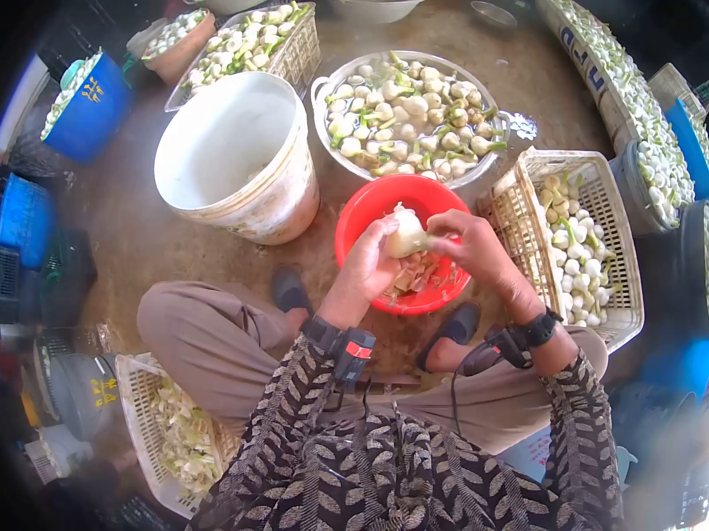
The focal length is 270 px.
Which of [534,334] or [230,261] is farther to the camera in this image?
[230,261]

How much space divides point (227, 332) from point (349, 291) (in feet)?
0.693

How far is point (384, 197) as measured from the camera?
1.785 feet

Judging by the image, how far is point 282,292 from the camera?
0.712 meters

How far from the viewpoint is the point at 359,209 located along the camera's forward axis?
544 mm

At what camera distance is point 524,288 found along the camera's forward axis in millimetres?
283

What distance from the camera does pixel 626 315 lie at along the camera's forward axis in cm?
49.1

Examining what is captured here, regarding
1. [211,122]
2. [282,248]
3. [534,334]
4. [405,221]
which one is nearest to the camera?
[534,334]

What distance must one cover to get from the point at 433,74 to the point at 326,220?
1.848 feet

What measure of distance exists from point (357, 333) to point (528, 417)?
1.090ft

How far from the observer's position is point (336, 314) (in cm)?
35.0

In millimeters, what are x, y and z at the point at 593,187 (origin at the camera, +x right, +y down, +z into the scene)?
(709, -250, 554)

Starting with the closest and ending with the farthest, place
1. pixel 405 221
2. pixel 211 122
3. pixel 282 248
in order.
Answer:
1. pixel 405 221
2. pixel 211 122
3. pixel 282 248

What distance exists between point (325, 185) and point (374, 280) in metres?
0.565

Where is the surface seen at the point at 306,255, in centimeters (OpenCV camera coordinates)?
(-13.8, -2.9, 77.9)

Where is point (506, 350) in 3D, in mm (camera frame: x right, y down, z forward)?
(197, 113, 302)

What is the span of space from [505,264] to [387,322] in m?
0.481

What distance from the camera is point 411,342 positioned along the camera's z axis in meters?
0.732

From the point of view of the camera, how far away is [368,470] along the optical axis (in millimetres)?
211

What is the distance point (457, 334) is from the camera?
67.9 centimetres

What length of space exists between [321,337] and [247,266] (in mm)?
522

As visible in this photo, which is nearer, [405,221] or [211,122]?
[405,221]

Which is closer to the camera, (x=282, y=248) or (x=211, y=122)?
(x=211, y=122)
